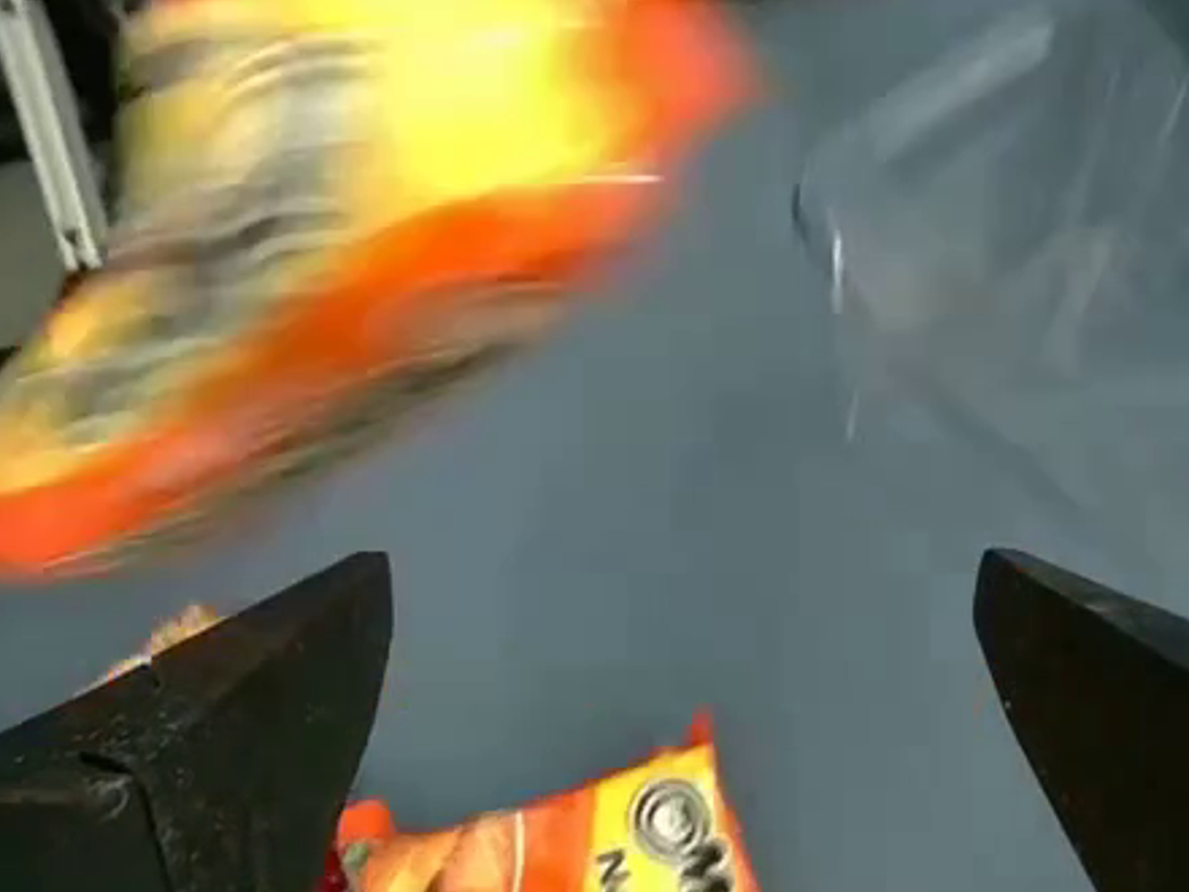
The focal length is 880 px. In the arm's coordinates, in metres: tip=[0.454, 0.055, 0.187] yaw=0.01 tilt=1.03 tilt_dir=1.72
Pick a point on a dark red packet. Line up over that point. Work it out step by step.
Dark red packet: at (571, 874)
Where the gripper would land: (801, 887)
Gap right in the image ≈ -0.057 m
Gap up in the image ≈ 0.000 m
Image right, in the arm's axes = (cos(yaw), sin(yaw)) = (cos(0.01), sin(0.01)) = (1.000, 0.010)
Image up, in the arm's axes = (-sin(yaw), cos(yaw)) = (-0.010, 1.000)
Move = gap right × image right + gap up × image up = -0.057 × (1.000, 0.010) + 0.000 × (-0.010, 1.000) = (-0.057, -0.001) m
Goal = tip + move = (0.454, 0.055) + (-0.057, -0.001) = (0.397, 0.054) m
Length of the move = √((-0.057)² + (-0.001)²) = 0.057 m
Lined up before the move (within 0.02 m)? 0.057 ≥ 0.02, so no
